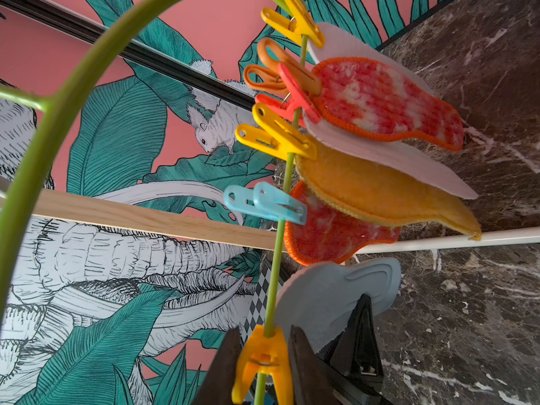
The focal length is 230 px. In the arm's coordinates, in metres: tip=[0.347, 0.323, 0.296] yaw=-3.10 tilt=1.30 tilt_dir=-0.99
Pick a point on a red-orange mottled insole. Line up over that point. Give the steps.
Red-orange mottled insole: at (385, 105)
Going straight down, the gripper lands at: (529, 344)
Offset right in the image ≈ 0.028 m, ignoring height (the point only appears left of the landing spot because of the viewpoint)
Offset up in the image ≈ 0.171 m
Image right, in the arm's axes = (cos(yaw), sin(yaw)) = (cos(-3.10), sin(-3.10)) = (-0.999, -0.042)
Image up, in the arm's axes = (-sin(yaw), cos(yaw)) = (0.042, -0.999)
Move = offset right × image right + offset up × image up = 0.028 × (-0.999, -0.042) + 0.171 × (0.042, -0.999) = (-0.021, -0.172) m
Goal = tip + move = (0.347, 0.323) + (-0.021, -0.172) = (0.326, 0.151) m
Length of the move = √((-0.021)² + (-0.172)²) = 0.173 m
Already lined up (within 0.02 m)? 0.173 ≥ 0.02, so no
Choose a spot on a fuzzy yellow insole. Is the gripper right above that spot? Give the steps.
Fuzzy yellow insole: at (378, 199)
Going straight down, the gripper lands at: (529, 344)
Offset right in the image ≈ 0.006 m, ignoring height (the point only appears left of the landing spot because of the viewpoint)
Offset up in the image ≈ 0.088 m
Image right, in the arm's axes = (cos(yaw), sin(yaw)) = (cos(-3.10), sin(-3.10)) = (-0.999, -0.042)
Image up, in the arm's axes = (-sin(yaw), cos(yaw)) = (0.042, -0.999)
Move = offset right × image right + offset up × image up = 0.006 × (-0.999, -0.042) + 0.088 × (0.042, -0.999) = (-0.002, -0.088) m
Goal = tip + move = (0.347, 0.323) + (-0.002, -0.088) = (0.345, 0.235) m
Length of the move = √((-0.002)² + (-0.088)²) = 0.088 m
Lined up (within 0.02 m)? 0.088 ≥ 0.02, so no
